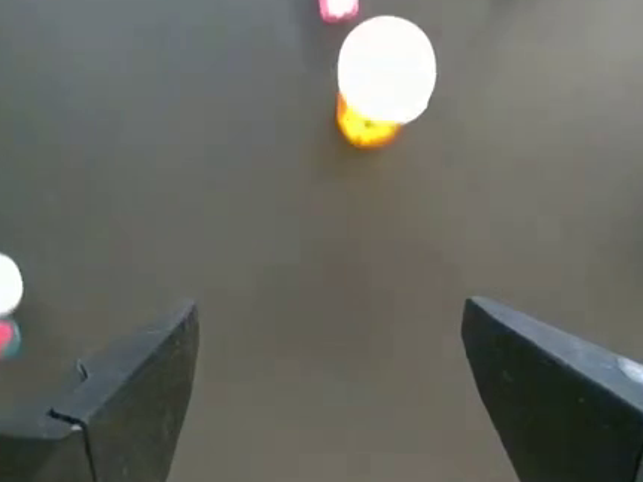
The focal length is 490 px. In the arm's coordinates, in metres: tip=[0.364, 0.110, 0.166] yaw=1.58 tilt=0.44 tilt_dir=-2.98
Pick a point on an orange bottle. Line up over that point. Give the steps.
Orange bottle: pixel (386, 76)
Going straight down, the gripper lands at: (339, 299)
Error right in the picture ≈ 0.022 m
Error up in the picture ≈ 0.105 m
Picture right, in the arm's axes = (cos(yaw), sin(yaw)) = (cos(1.58), sin(1.58)) = (-0.009, 1.000)
Picture up, in the arm's axes = (-sin(yaw), cos(yaw)) = (-1.000, -0.009)
Move = error right × picture right + error up × picture up = 0.022 × (-0.009, 1.000) + 0.105 × (-1.000, -0.009) = (-0.105, 0.021) m
Goal = tip + move = (0.364, 0.110) + (-0.105, 0.021) = (0.259, 0.131) m
Length of the move = √((-0.105)² + 0.021²) = 0.107 m
Lined up before the move (within 0.02 m)? 0.107 ≥ 0.02, so no
